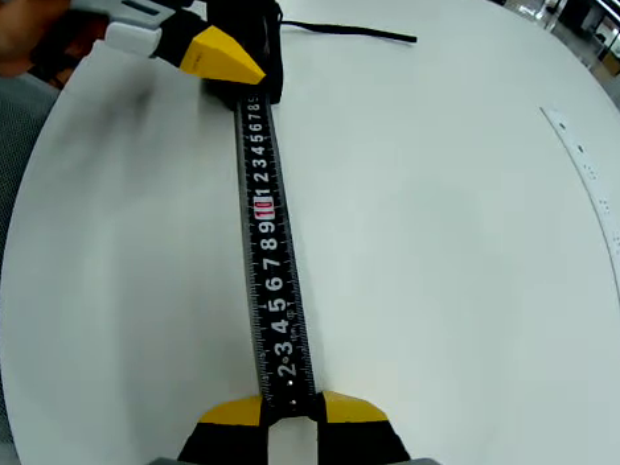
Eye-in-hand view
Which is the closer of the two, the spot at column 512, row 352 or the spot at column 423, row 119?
It's the spot at column 512, row 352.
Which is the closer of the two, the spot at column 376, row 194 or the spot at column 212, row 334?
It's the spot at column 212, row 334.
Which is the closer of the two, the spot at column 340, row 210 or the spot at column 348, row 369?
It's the spot at column 348, row 369.
